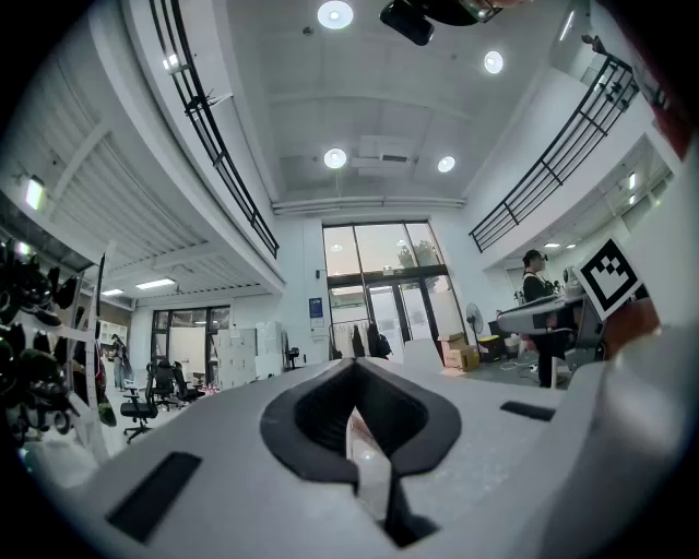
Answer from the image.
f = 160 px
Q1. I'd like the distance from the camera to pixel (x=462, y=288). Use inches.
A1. Estimated at 161.9 in.

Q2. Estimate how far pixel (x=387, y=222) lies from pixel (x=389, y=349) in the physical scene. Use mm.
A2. It's about 3868 mm.

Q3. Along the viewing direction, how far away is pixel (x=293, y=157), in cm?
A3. It's roughly 372.3 cm from the lens.

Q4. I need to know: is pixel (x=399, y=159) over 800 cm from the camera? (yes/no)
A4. no

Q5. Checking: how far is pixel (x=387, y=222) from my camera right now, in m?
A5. Around 5.174 m.

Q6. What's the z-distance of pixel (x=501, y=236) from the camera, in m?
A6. Depth: 3.686 m.

